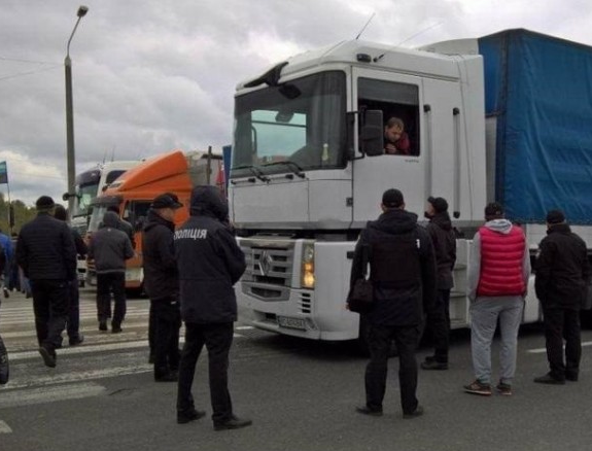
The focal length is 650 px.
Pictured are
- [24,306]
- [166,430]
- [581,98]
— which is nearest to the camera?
[166,430]

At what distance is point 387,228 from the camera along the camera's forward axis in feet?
17.6

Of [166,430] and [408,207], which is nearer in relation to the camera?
[166,430]

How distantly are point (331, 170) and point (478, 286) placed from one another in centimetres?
204

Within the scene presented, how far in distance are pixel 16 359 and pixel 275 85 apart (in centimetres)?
452

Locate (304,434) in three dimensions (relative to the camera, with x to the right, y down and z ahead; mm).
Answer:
(62, 1579, 4913)

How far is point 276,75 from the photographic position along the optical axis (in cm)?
775

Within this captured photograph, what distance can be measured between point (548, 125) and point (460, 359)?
325 centimetres

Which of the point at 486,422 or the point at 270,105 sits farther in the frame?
the point at 270,105

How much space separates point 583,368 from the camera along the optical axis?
23.6ft

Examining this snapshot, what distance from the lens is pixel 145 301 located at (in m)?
14.8

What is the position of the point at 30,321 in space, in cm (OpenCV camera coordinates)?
(-467, 169, 1143)

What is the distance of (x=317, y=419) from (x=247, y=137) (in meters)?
4.03

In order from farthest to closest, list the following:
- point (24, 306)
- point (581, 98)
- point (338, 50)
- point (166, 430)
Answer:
point (24, 306)
point (581, 98)
point (338, 50)
point (166, 430)

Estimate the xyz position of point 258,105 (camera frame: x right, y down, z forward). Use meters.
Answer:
(-0.46, -1.49, 8.07)

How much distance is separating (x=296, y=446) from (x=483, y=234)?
2.68 metres

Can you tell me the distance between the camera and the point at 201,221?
200 inches

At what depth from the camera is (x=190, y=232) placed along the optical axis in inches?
199

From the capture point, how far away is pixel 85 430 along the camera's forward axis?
16.6 feet

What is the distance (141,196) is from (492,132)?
30.3 feet

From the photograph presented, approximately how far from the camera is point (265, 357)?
7.75m

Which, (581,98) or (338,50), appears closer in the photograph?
(338,50)

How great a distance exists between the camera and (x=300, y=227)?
24.2ft
